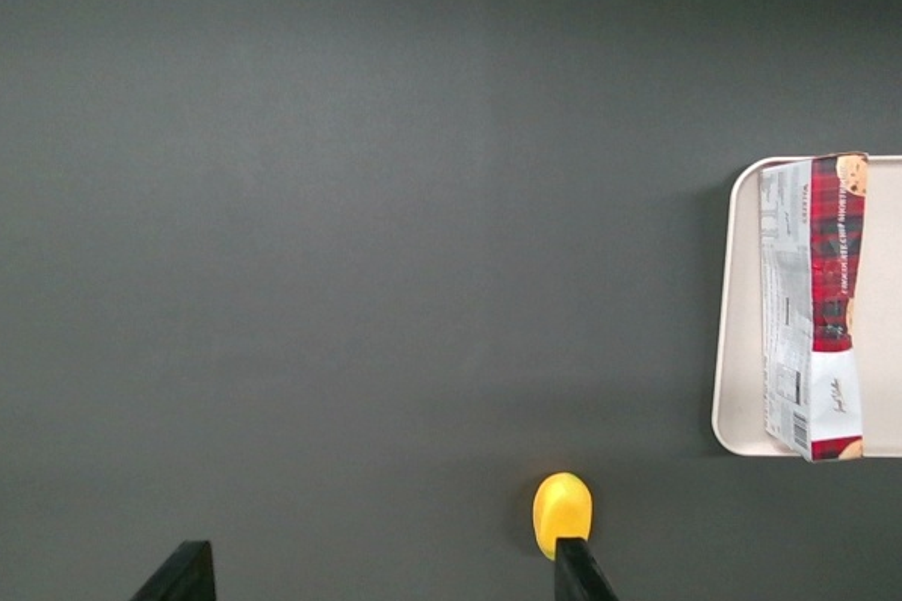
Which direction along each gripper axis, and how far, to get the fingertips on the red tartan cookie box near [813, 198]? No need to be exact.
Answer:
right by 31 cm; up by 12 cm; forward by 29 cm
